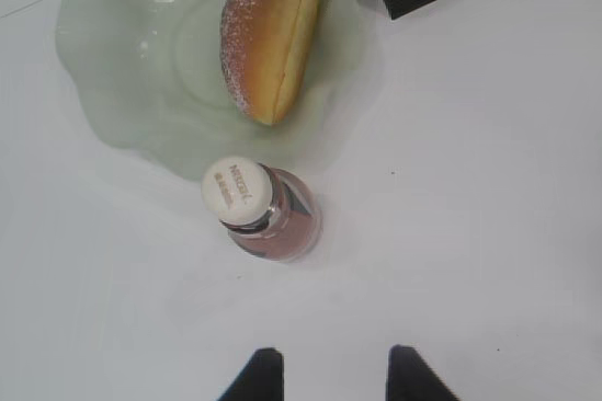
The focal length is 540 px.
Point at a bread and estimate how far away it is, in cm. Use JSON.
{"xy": [265, 33], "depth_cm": 35.9}
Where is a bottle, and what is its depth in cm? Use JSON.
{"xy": [269, 213], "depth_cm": 26.7}
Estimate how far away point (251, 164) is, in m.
0.250
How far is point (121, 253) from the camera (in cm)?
42.4
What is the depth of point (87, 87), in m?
0.378
